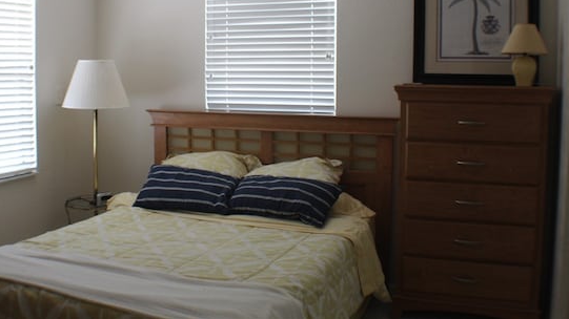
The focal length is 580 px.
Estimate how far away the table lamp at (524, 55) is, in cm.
336.5
